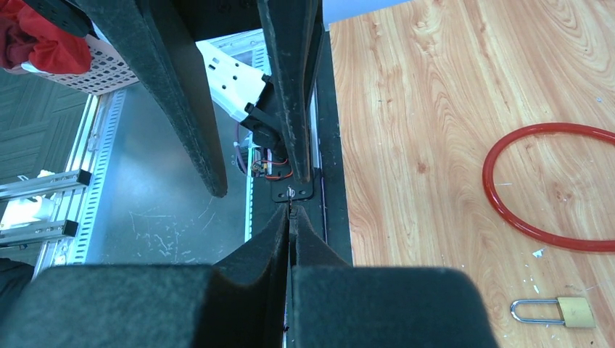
Prompt: For this image, determine the depth of the spot at x=174, y=40. Measure in centimeters. Roughly is fine. Write numbers in words.
Response: eleven centimetres

Prompt: Can you measure the spot at x=433, y=228 to the spot at x=174, y=40, in centimeters? Roughly is fine. Write numbers in words.
Response: forty centimetres

Prompt: How far is the spot at x=552, y=240 away from the spot at x=17, y=88, in centimeters? Roughly is fine. Write numbers in words.
Response: three hundred sixty-two centimetres

Prompt: How far does the camera sit from the spot at x=133, y=262, in centimeters? Roughly is fine. Write numbers in words.
Response: fifty-four centimetres

Prompt: How far away does the spot at x=96, y=226 sit from the point where this was shot, in centimeters? Roughly is fine. Write numbers in words.
Response: sixty centimetres

Prompt: How much distance separates the camera from the spot at x=552, y=240, in centimeters? Roughly is fine. Write numbers in words.
Response: thirty-seven centimetres

